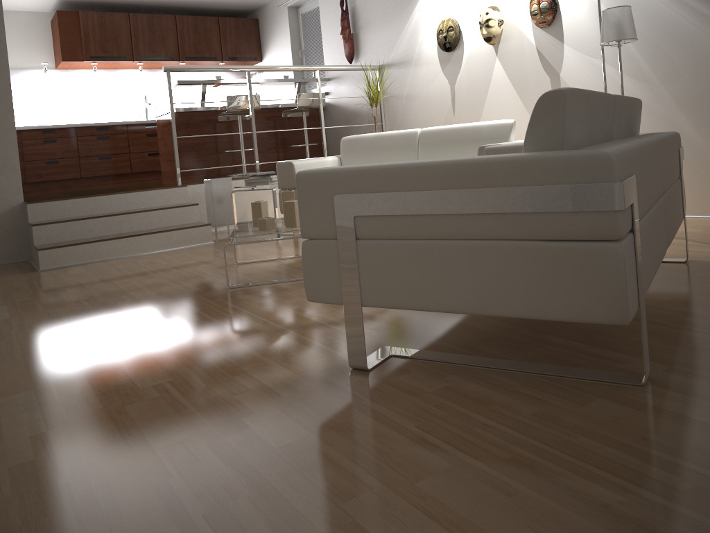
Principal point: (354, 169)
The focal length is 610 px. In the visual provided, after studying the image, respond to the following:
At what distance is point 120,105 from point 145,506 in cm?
808

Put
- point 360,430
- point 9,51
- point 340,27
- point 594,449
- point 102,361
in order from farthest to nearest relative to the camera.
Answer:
point 9,51
point 340,27
point 102,361
point 360,430
point 594,449

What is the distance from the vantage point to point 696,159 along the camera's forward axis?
382 centimetres

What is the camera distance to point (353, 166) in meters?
1.71

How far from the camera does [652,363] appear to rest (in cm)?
159

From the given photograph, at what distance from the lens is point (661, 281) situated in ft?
7.84

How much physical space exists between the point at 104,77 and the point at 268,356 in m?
7.47

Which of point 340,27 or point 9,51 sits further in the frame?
point 9,51

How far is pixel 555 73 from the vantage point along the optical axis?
15.3 feet

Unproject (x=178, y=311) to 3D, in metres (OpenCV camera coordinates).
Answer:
(-0.76, 0.61, 2.62)

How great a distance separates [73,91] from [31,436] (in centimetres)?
755

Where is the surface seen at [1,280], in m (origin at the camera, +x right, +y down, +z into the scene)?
(-2.25, 0.70, 3.86)

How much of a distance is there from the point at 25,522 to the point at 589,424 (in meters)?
1.12

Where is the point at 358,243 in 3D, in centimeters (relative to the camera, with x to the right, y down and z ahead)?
(1, 21, 169)

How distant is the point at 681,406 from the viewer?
52.6 inches

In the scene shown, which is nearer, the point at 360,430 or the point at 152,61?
the point at 360,430

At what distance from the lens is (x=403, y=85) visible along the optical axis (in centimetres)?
625

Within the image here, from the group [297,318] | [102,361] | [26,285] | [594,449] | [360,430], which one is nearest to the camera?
[594,449]

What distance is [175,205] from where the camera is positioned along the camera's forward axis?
4.89 m

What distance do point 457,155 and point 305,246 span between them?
2.80 m

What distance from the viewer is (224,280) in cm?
321

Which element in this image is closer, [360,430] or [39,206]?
[360,430]

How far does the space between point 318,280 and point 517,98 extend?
364 centimetres
